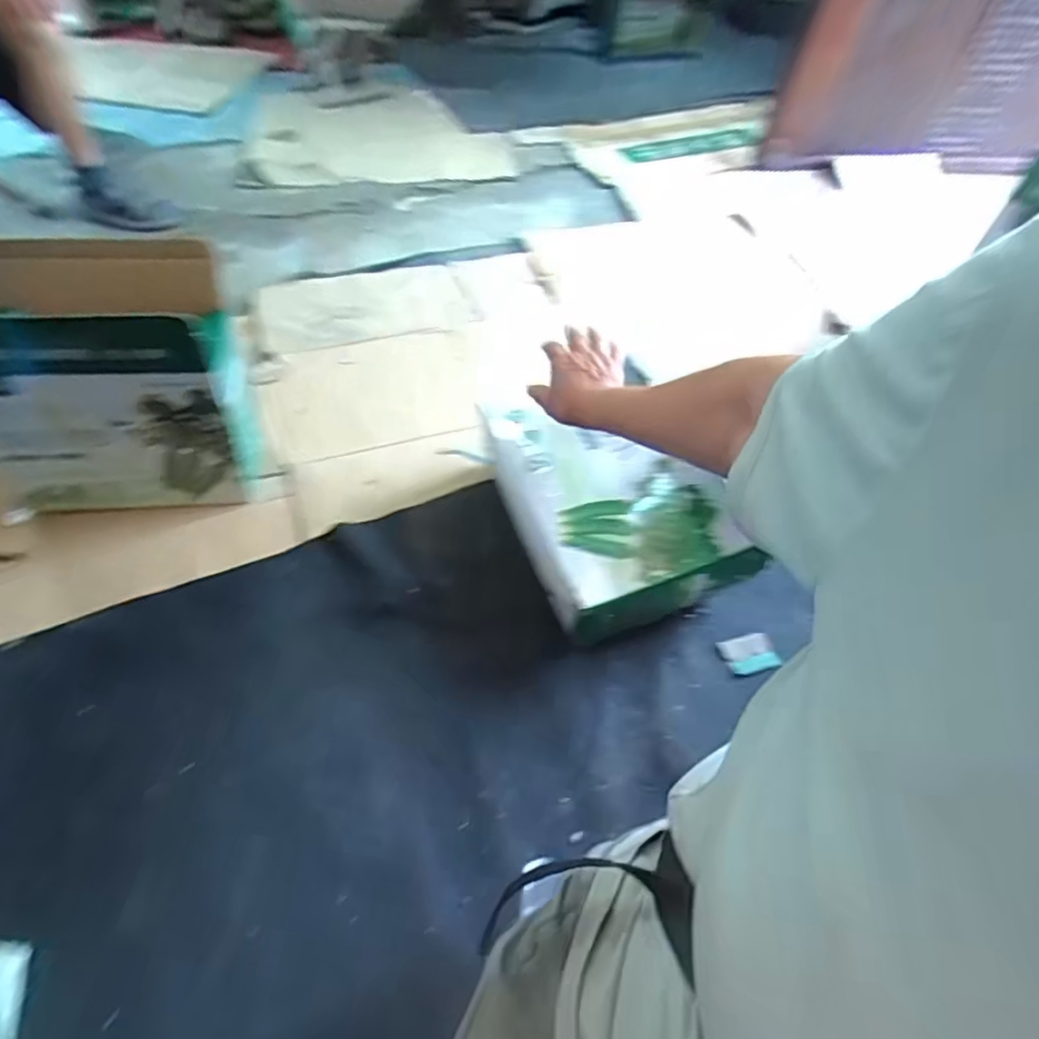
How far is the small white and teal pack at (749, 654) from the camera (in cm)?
84.2
